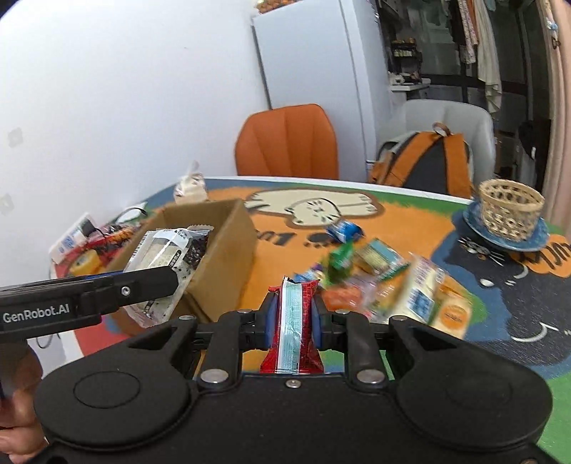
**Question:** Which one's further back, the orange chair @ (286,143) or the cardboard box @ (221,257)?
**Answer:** the orange chair

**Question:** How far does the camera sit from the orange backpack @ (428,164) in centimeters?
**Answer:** about 71.7 centimeters

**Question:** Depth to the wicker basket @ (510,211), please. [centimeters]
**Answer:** about 27.9 centimeters

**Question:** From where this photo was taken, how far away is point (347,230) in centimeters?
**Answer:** about 39.8 centimeters

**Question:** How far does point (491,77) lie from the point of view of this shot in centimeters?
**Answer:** about 149.5 centimeters

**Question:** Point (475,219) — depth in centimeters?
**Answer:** about 35.2 centimeters

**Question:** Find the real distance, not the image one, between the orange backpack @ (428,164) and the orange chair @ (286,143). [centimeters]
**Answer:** about 68.4 centimeters

